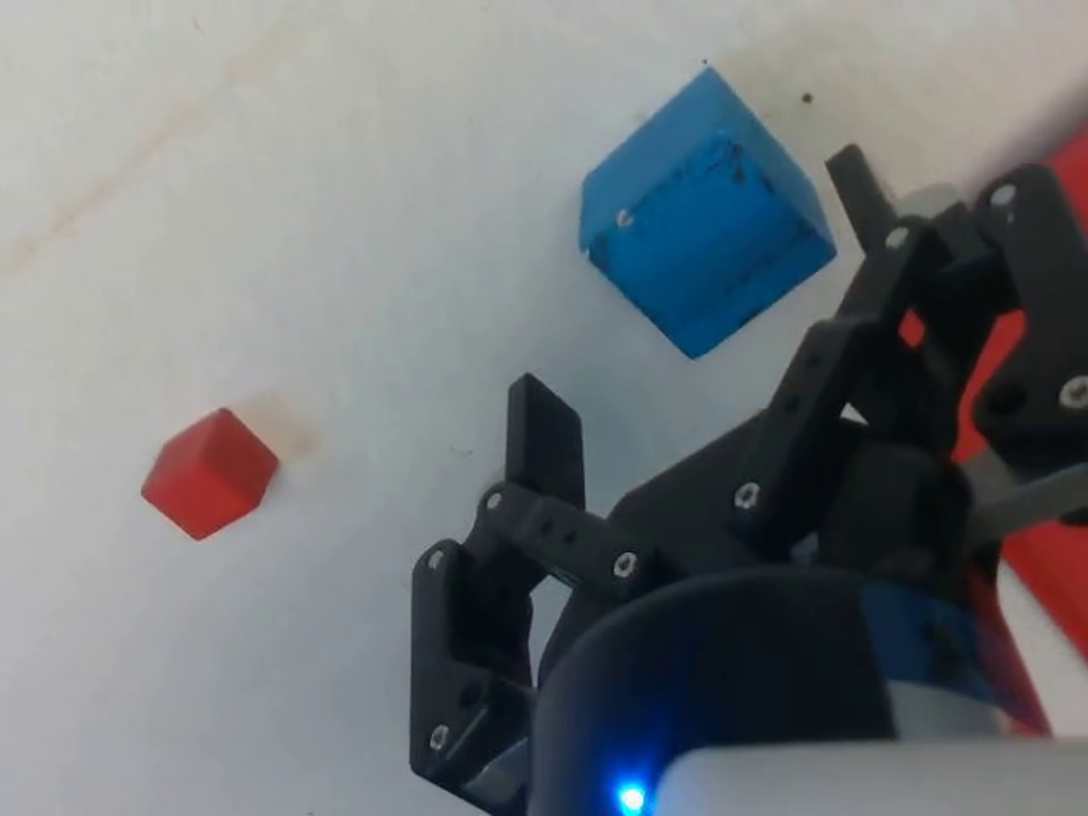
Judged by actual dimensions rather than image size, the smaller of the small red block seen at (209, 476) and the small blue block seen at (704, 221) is the small red block.
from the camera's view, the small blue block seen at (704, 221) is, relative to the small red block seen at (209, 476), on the right.
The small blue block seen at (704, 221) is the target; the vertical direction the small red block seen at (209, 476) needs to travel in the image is up.
